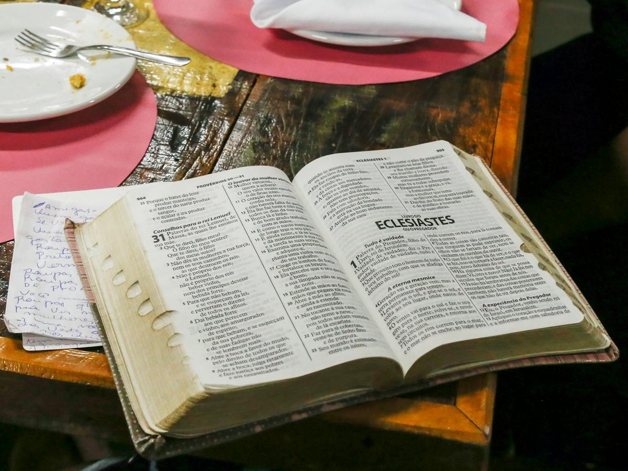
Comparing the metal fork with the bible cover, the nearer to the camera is the bible cover.
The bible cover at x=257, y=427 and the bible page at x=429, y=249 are 18.1 cm apart.
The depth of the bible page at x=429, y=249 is 75.8 cm.
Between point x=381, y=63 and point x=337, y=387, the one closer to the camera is point x=337, y=387.
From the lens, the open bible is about 70.6 cm away.
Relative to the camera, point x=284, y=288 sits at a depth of 70.2 cm.
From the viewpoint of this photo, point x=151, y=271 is 69.8 cm away.
